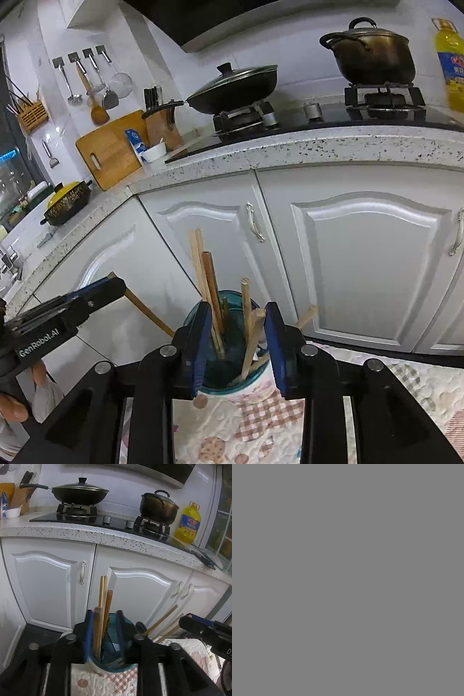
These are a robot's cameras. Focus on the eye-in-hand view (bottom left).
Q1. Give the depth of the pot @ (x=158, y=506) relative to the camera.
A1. Estimated at 20.4 inches.

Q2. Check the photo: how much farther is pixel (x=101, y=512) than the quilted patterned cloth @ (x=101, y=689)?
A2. My estimate is 24.0 inches.

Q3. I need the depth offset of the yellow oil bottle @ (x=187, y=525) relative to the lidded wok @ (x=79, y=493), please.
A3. The yellow oil bottle @ (x=187, y=525) is farther by 11.6 inches.

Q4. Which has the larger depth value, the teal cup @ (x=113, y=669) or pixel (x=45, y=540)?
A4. That would be pixel (x=45, y=540).

